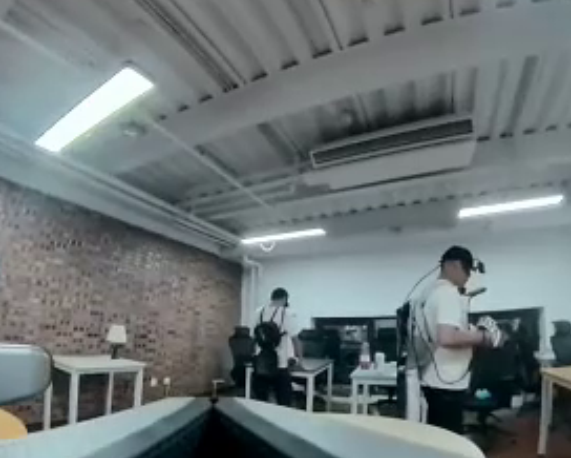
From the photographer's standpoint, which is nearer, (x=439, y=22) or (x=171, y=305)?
(x=439, y=22)

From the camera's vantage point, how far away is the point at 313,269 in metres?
5.535

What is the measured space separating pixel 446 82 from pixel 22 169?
3.848 m

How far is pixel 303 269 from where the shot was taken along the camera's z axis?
18.410 feet

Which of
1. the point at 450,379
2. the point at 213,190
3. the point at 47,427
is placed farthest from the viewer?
the point at 213,190

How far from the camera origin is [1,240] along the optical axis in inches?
83.28

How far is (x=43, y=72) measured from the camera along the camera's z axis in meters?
1.805

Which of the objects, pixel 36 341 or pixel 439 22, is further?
pixel 36 341

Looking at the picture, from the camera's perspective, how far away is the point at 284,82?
2.218 meters

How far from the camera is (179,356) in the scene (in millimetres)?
4105

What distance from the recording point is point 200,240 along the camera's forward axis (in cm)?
482.3

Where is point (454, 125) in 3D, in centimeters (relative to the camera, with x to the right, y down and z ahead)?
(140.7, -84.5, 249.9)

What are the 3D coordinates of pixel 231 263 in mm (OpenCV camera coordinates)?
(-963, 635, 5687)

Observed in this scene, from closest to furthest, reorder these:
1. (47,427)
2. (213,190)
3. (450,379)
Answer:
1. (450,379)
2. (47,427)
3. (213,190)

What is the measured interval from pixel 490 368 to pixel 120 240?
4.313 metres

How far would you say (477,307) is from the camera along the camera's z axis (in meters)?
4.421

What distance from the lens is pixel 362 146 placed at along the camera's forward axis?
280.5 cm

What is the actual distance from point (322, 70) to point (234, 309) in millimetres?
4465

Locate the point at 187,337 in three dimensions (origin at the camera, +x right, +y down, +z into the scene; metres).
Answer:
(-1.396, 1.600, 4.330)

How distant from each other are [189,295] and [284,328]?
75.48 inches

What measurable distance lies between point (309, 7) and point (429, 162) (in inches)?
72.15

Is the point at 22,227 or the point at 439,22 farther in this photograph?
the point at 22,227

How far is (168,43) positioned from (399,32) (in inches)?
60.63
